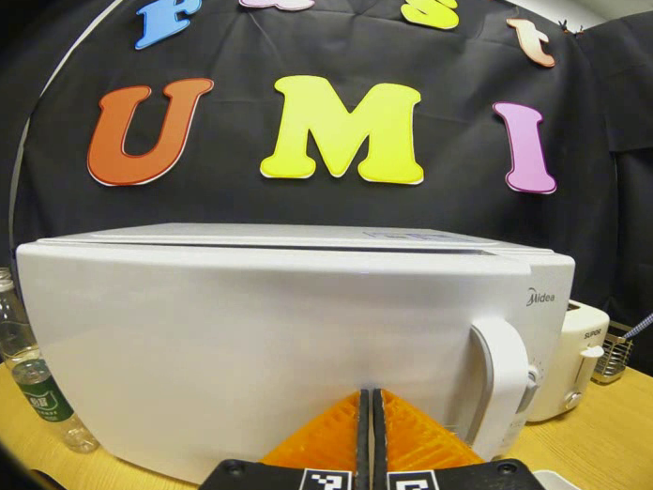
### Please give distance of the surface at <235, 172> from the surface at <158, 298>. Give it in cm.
48.4

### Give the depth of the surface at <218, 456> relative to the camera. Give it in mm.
138

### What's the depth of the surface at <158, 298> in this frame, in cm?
12.4

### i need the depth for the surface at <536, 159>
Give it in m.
0.591

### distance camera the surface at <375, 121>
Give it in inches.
23.1

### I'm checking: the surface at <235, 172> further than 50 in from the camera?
No.

